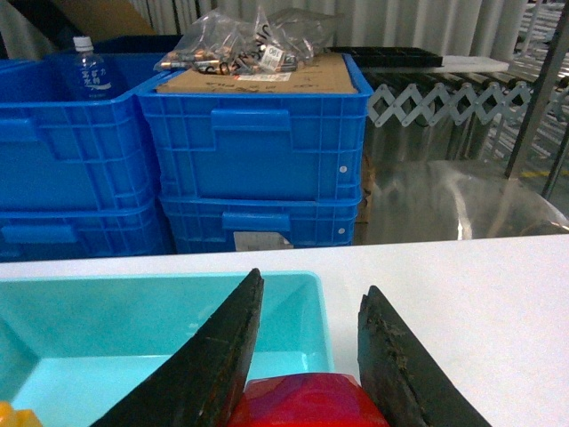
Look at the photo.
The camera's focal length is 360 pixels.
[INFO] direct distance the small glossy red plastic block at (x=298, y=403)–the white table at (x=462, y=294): 433 millimeters.
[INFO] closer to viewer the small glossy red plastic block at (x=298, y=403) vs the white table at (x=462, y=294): The small glossy red plastic block.
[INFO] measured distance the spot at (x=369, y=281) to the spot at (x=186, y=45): 542 millimeters.
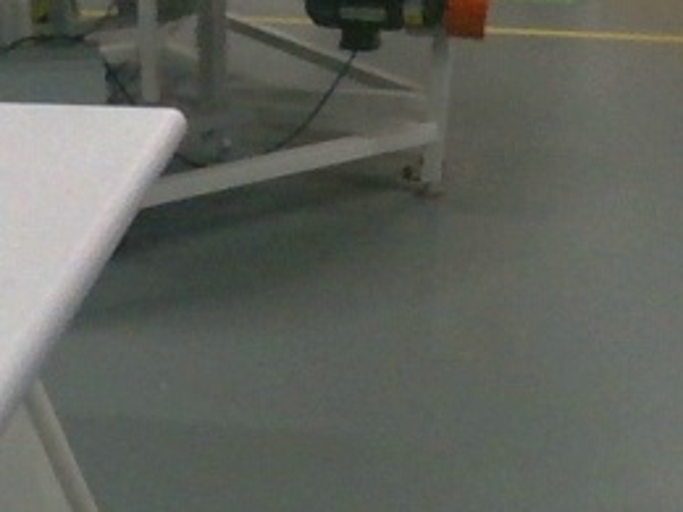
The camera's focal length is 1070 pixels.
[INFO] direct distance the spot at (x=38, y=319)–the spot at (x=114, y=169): 185 millimeters.
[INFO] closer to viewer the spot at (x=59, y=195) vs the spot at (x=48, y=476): The spot at (x=59, y=195).
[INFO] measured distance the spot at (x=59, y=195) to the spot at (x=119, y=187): 38 millimeters.
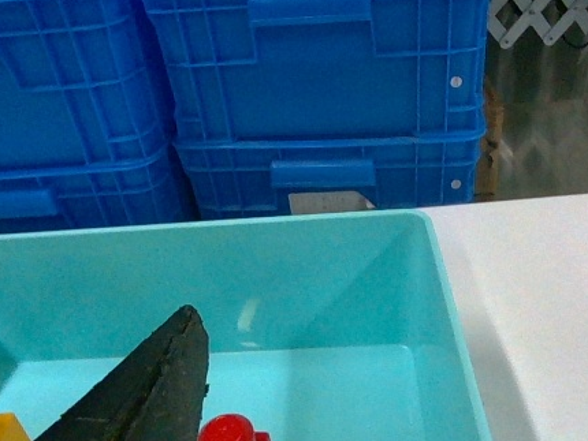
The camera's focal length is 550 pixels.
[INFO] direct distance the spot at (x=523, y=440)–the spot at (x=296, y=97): 354 millimeters.
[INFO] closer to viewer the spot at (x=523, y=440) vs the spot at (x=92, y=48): The spot at (x=523, y=440).
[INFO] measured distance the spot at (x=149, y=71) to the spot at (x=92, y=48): 64 millimeters.
